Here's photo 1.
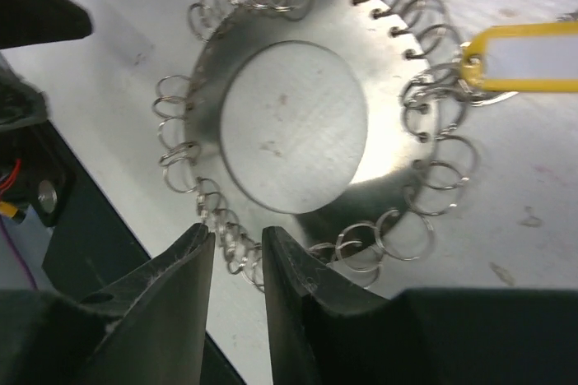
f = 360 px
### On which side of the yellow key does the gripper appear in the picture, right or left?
left

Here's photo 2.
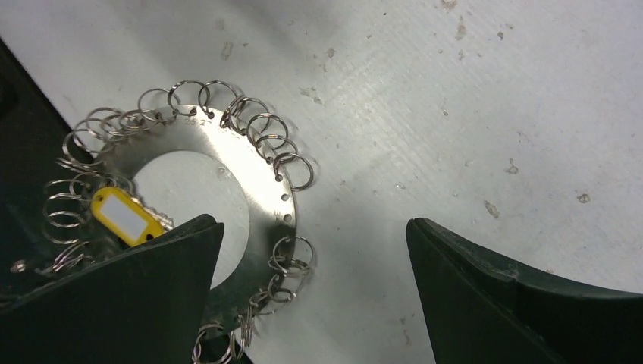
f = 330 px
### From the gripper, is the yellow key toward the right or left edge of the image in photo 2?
left

